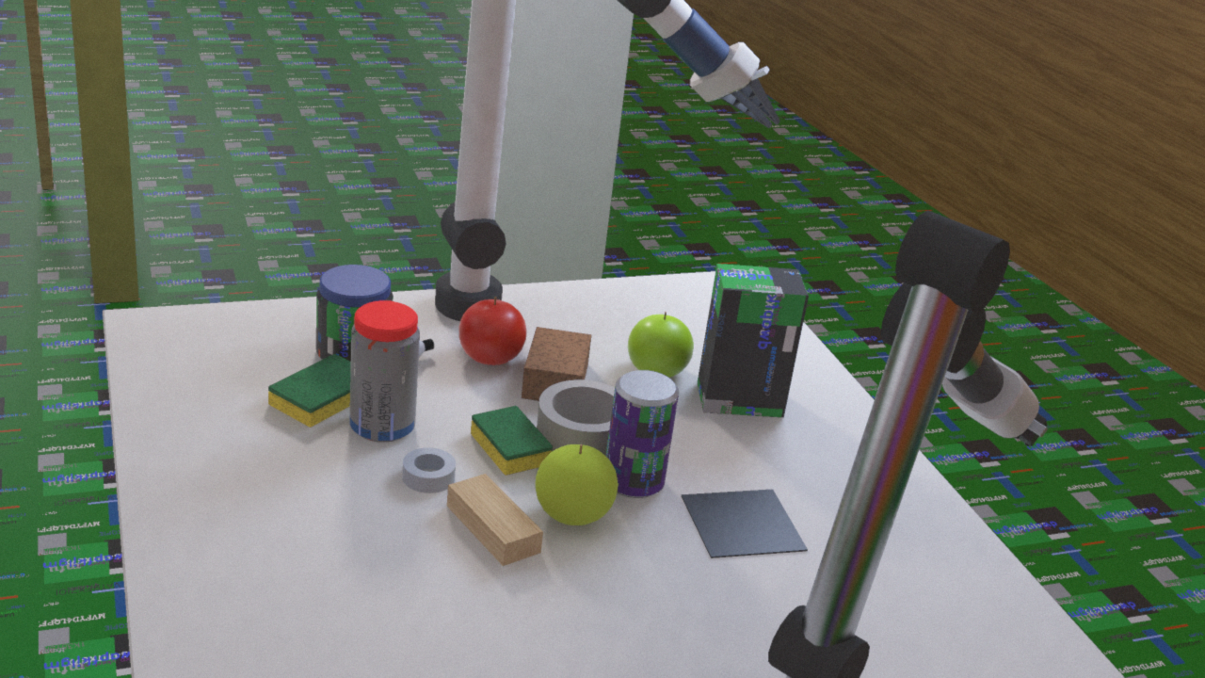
Estimate the camera's range to the box located at (554, 360). Measure in m. Leave out the unit.
=> 1.62
So is the sponge located at (510, 439) further from the camera than 1m, would you say? (Y/N)
=> Y
By how much does the camera's distance to the spot at pixel (770, 78) exceed its distance to the spot at pixel (617, 374) (m)? Leave out the unit.
=> 3.66
does the camera sit more than 3.6m from the jar located at (384, 371)
(Y/N)
=> N
